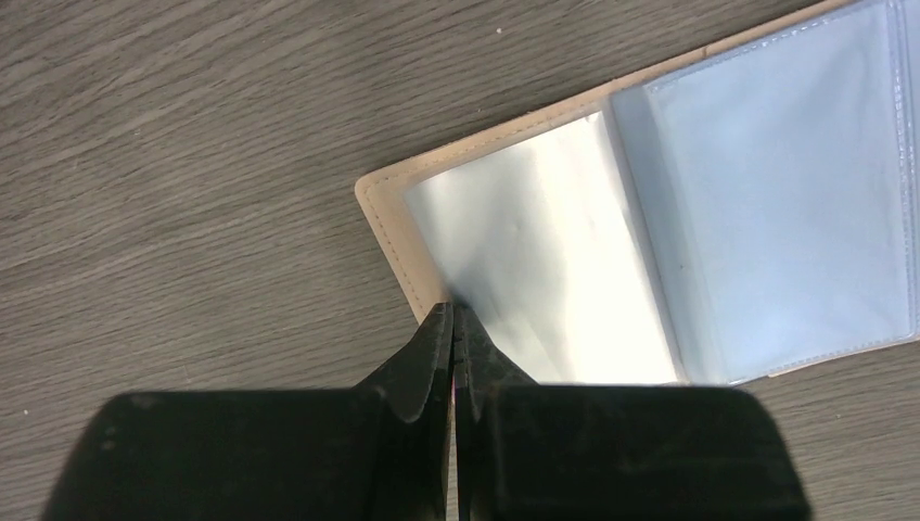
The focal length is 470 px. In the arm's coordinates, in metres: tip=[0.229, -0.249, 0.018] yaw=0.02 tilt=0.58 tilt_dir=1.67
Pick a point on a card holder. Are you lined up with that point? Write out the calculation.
Card holder: at (768, 132)
Going straight down, the gripper lands at: (450, 315)
Offset right in the picture ≈ 0.087 m
Offset up in the picture ≈ 0.057 m
Picture right, in the arm's axes = (cos(yaw), sin(yaw)) = (cos(0.02), sin(0.02)) = (1.000, 0.020)
Picture up, in the arm's axes = (-sin(yaw), cos(yaw)) = (-0.020, 1.000)
Move = offset right × picture right + offset up × picture up = 0.087 × (1.000, 0.020) + 0.057 × (-0.020, 1.000) = (0.086, 0.059) m
Target = tip + move = (0.229, -0.249) + (0.086, 0.059) = (0.315, -0.190) m
Distance to move = √(0.086² + 0.059²) = 0.104 m
Lined up (within 0.02 m)? 0.104 ≥ 0.02, so no
